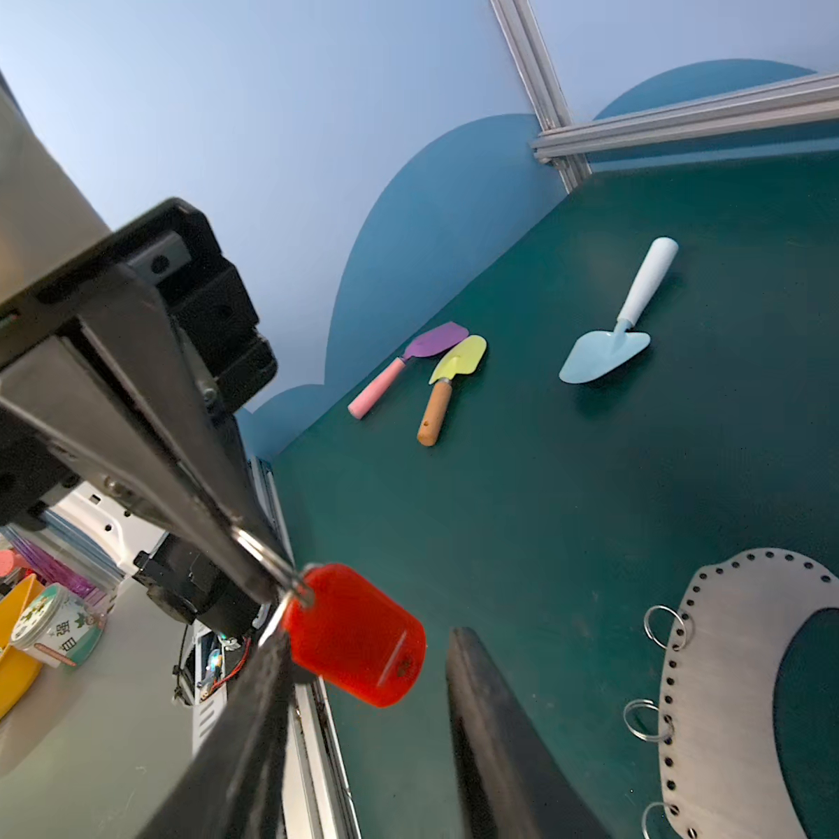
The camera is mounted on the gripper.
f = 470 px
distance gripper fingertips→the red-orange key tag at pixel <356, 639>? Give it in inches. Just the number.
0.3
